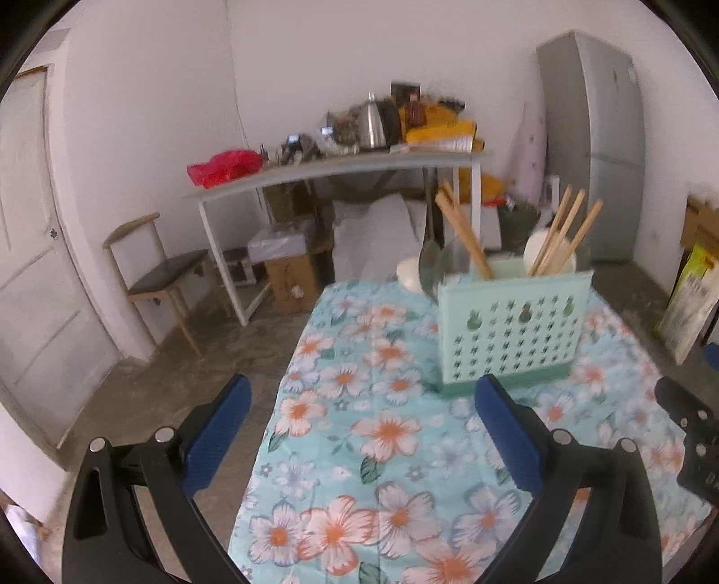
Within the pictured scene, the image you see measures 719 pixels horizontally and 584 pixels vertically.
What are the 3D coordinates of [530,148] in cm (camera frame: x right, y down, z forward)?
(124.7, -112.7, 150.7)

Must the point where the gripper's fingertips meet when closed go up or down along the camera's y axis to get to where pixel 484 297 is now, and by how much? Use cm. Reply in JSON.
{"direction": "up", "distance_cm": 4.0}

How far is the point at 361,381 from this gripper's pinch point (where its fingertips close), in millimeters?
209

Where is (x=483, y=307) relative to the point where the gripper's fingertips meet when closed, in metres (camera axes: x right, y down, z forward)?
(0.118, -0.031, 0.113)

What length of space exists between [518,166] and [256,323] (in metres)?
2.078

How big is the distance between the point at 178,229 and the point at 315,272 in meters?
0.957

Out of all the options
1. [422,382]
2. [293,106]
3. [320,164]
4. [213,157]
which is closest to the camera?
[422,382]

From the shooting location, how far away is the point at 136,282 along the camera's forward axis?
107.8 cm

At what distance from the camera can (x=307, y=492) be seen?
0.701 feet

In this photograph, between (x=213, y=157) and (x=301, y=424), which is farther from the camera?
(x=213, y=157)

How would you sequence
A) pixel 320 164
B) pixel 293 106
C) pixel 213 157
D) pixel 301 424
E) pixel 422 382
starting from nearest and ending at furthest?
pixel 301 424 < pixel 422 382 < pixel 320 164 < pixel 213 157 < pixel 293 106

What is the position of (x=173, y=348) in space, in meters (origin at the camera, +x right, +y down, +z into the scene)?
(-1.011, 0.247, 1.240)

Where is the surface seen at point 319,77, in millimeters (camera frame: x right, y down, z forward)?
(-305, -1726, 1575)

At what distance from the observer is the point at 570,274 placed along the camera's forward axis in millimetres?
220

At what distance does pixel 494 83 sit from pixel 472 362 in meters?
2.191

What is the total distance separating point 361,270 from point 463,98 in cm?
151.6

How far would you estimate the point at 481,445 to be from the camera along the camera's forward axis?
0.754 ft

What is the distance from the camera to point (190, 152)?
1.409 m

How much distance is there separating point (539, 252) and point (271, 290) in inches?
60.72

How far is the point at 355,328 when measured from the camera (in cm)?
42.4

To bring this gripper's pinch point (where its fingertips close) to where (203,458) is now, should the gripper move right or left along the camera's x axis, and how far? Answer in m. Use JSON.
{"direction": "left", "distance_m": 0.048}

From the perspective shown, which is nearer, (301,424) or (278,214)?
(301,424)

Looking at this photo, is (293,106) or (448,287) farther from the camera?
(293,106)

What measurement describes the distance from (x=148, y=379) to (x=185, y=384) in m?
0.276

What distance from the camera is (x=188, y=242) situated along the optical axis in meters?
1.494

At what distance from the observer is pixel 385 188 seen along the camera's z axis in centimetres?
171.1

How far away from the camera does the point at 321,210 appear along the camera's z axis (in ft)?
6.505
